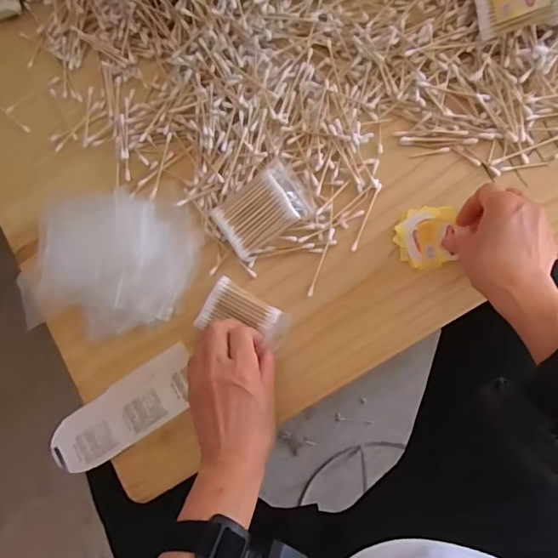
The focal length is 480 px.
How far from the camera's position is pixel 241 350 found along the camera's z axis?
40.3cm

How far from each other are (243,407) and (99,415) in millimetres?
190

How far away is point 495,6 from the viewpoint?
0.43m

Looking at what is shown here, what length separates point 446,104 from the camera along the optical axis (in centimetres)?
46.6

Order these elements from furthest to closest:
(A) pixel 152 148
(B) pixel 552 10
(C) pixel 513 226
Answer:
(A) pixel 152 148, (B) pixel 552 10, (C) pixel 513 226

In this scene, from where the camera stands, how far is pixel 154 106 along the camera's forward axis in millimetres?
510

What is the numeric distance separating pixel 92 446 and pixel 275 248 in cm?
27.2

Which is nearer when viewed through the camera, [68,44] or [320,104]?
[320,104]

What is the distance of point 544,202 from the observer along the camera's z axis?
45.5cm

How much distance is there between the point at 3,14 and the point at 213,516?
569 mm

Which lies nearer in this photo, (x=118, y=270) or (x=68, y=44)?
(x=118, y=270)

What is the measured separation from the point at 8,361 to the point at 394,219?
3.007ft

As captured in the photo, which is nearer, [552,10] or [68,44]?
[552,10]

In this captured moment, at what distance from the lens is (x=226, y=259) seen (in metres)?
0.49

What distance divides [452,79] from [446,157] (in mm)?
75

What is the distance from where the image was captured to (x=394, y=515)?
43.6cm

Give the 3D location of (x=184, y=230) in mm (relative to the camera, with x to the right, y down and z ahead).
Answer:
(-97, -50, 495)

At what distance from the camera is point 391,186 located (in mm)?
472

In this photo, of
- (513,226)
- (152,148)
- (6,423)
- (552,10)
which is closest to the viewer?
(513,226)

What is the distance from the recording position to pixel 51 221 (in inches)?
19.49

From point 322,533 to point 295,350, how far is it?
0.538 feet

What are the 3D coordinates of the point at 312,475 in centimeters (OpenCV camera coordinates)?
(6.3, 37.1, 90.9)

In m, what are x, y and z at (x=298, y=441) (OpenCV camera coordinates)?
(0.037, 0.309, 0.922)
